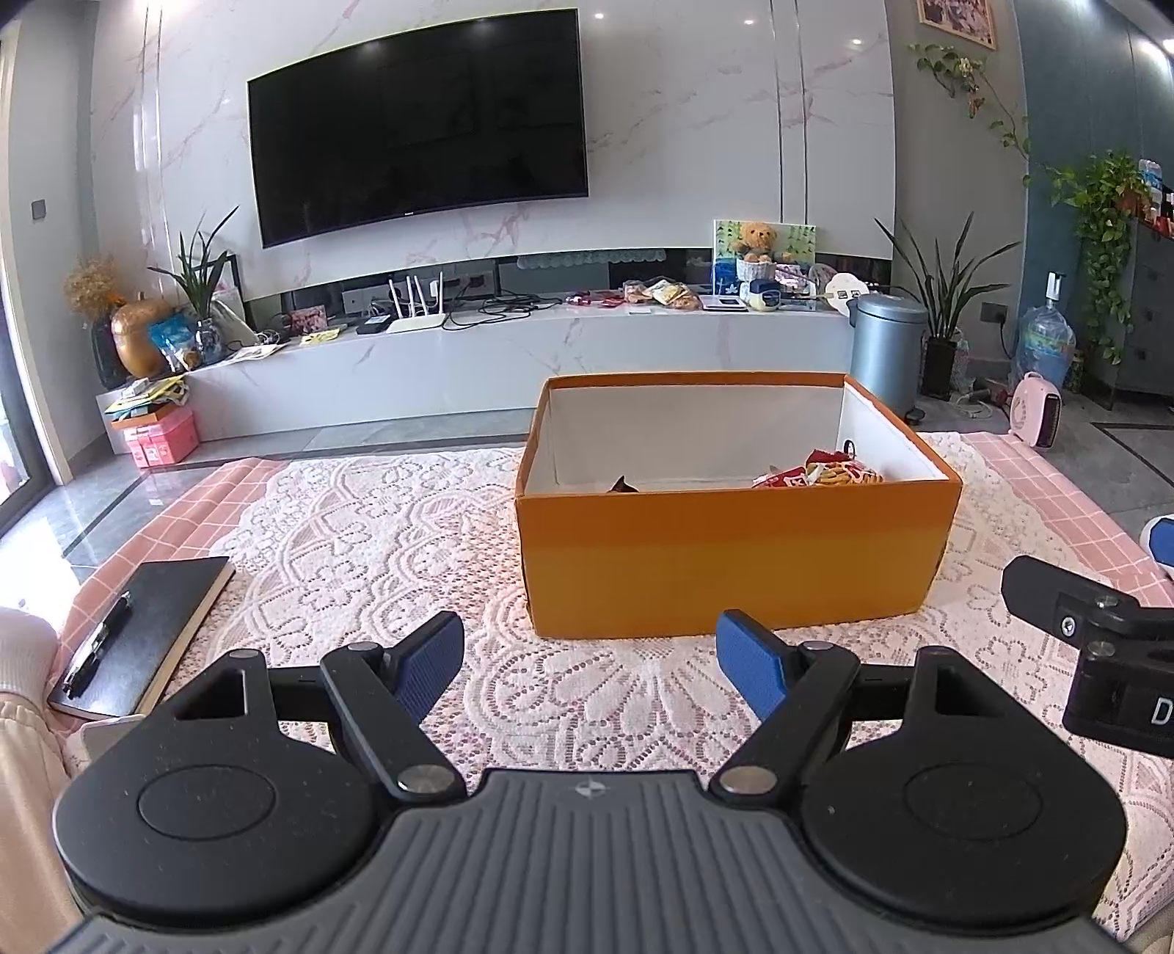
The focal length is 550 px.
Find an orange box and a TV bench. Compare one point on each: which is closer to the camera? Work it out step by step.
Orange box: at (734, 558), depth ≈ 32.8 cm
TV bench: at (514, 346), depth ≈ 169.6 cm
Depths: 32.8 < 169.6
Closer to the camera: orange box
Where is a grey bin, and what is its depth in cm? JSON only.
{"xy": [885, 346], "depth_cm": 148.6}
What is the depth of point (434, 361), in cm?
171.0
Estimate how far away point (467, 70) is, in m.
1.347
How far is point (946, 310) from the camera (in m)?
1.650
